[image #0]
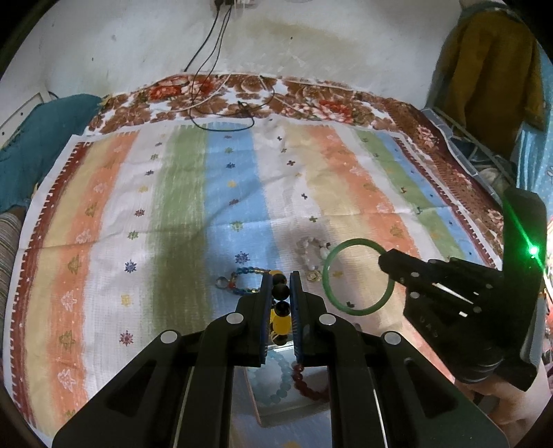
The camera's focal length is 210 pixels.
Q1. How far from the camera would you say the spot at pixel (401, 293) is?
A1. Seen from the camera, the spot at pixel (401, 293) lies at a depth of 324 millimetres.

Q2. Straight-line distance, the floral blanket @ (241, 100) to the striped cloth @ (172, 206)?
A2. A string stretched from the floral blanket @ (241, 100) to the striped cloth @ (172, 206) would measure 520 millimetres.

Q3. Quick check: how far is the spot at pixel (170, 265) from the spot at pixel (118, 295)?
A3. A straight line from the spot at pixel (170, 265) to the spot at pixel (118, 295) would be 101 millimetres long.

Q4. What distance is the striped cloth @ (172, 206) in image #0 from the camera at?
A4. The range from the camera to the striped cloth @ (172, 206) in image #0 is 358 millimetres.

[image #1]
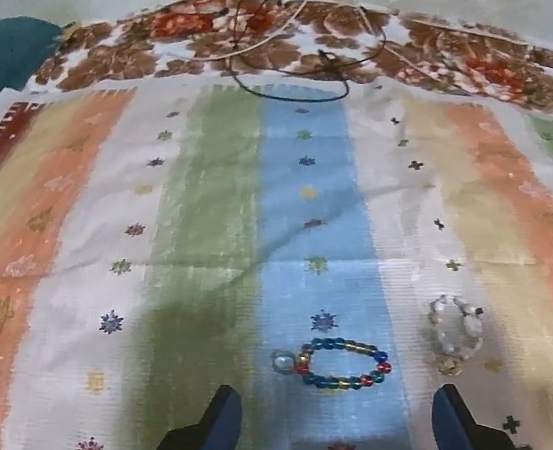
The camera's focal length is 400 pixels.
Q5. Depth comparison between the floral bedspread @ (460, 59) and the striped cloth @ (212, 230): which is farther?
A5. Of the floral bedspread @ (460, 59) and the striped cloth @ (212, 230), the more distant from the viewpoint is the floral bedspread.

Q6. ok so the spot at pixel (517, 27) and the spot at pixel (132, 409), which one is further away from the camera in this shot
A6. Of the spot at pixel (517, 27) and the spot at pixel (132, 409), the one farther from the camera is the spot at pixel (517, 27).

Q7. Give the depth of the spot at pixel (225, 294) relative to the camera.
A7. The estimated depth of the spot at pixel (225, 294) from the camera is 350 millimetres.

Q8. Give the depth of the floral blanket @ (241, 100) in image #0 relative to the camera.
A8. The distance from the camera to the floral blanket @ (241, 100) in image #0 comes out to 659 millimetres.

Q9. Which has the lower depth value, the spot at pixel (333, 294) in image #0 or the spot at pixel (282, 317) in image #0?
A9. Measured from the camera, the closer of the spot at pixel (333, 294) in image #0 and the spot at pixel (282, 317) in image #0 is the spot at pixel (282, 317) in image #0.

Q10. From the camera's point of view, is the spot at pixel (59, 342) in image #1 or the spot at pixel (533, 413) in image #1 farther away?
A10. From the camera's viewpoint, the farther of the spot at pixel (533, 413) in image #1 and the spot at pixel (59, 342) in image #1 is the spot at pixel (59, 342) in image #1.

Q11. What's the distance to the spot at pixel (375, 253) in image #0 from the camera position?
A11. The camera sees the spot at pixel (375, 253) in image #0 at a depth of 369 millimetres.

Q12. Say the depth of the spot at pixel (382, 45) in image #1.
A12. Along the camera's viewing axis, the spot at pixel (382, 45) in image #1 is 766 millimetres out.

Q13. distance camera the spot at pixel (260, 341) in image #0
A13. The spot at pixel (260, 341) in image #0 has a depth from the camera of 71 millimetres.

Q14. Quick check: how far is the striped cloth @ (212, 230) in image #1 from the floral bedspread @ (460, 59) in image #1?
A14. The vector from the striped cloth @ (212, 230) in image #1 to the floral bedspread @ (460, 59) in image #1 has a length of 683 millimetres.

